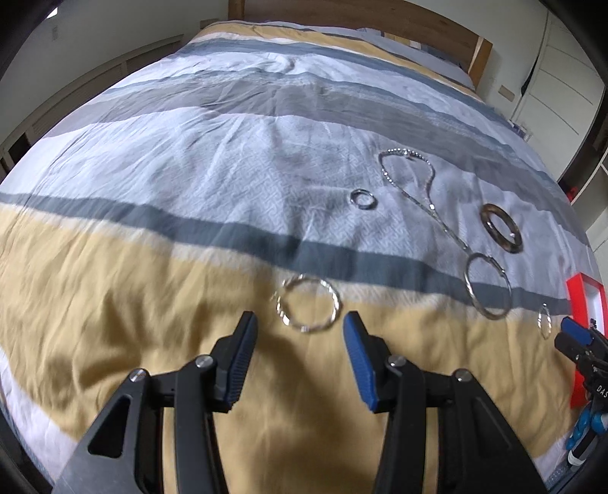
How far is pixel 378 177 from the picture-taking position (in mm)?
207

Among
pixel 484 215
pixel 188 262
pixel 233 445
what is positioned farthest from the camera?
pixel 484 215

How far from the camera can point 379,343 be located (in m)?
0.090

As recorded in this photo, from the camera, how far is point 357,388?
0.114 metres

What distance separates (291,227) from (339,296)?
5.9 cm

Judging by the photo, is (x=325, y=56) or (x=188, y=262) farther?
(x=325, y=56)

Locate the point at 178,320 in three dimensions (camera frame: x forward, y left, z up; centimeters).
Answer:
(11.6, 7.0, -3.7)

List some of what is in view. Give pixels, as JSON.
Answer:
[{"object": "twisted silver hoop", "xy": [308, 305]}]

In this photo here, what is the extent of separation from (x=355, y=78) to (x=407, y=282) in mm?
525

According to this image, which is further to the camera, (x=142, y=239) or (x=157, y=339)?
(x=142, y=239)

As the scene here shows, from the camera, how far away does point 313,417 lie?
0.104 metres

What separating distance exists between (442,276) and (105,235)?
26.7 centimetres

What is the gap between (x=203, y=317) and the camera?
12.0cm

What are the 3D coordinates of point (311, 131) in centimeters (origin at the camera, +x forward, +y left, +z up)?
(23.6, -1.1, 13.9)

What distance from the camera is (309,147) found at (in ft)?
0.710

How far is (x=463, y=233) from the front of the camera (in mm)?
193

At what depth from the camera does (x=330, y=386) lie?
4.50 inches

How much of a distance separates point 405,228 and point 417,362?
4.12 inches
